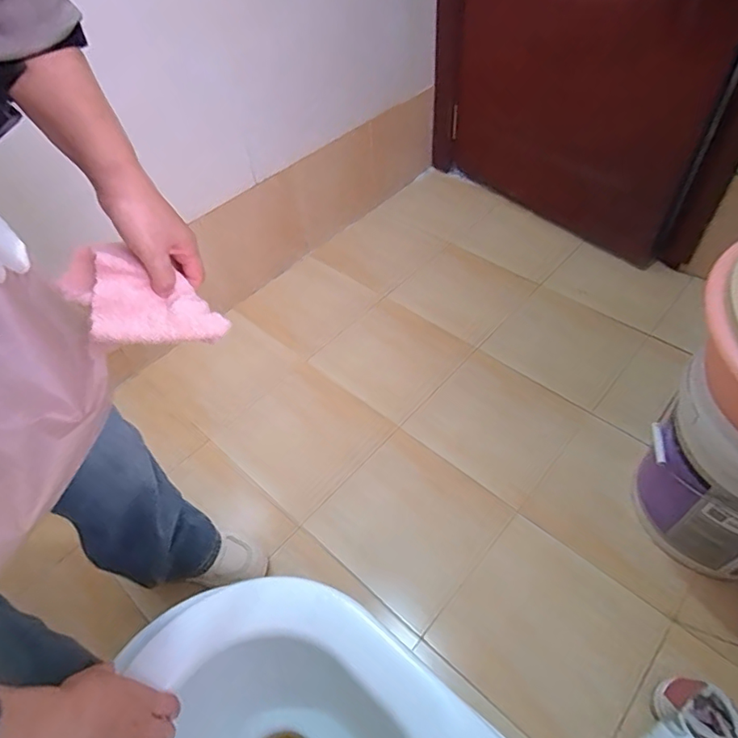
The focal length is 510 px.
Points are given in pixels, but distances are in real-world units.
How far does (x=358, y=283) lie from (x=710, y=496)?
964 mm

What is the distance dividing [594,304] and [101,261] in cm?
127.7

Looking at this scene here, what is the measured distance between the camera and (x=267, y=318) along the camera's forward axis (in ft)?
4.556

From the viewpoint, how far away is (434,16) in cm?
143.8

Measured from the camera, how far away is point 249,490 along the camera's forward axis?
1.052m

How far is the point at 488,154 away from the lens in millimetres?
1678

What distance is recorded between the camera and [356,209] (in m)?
1.588

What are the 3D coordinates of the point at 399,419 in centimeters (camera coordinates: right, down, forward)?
(6.9, 11.4, 116.2)

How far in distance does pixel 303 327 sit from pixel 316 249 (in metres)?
0.281

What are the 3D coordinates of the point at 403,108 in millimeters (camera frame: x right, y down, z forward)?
(119, -903, 1777)

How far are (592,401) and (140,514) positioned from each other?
0.966m

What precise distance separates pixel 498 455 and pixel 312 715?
63.4 cm

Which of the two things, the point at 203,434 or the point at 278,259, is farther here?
the point at 278,259

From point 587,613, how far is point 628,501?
0.244 metres

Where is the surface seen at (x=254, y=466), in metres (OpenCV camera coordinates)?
(-0.245, 0.209, 1.099)

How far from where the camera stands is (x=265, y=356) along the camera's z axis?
1.287 metres

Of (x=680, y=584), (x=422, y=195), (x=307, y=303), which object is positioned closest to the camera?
(x=680, y=584)

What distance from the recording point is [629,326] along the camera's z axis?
134.5 centimetres

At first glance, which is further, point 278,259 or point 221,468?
point 278,259

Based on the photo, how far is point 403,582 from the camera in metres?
0.934

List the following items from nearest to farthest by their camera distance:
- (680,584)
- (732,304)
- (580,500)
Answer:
(732,304) → (680,584) → (580,500)

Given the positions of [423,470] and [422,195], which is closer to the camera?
[423,470]

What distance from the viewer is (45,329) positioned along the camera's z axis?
0.538 meters
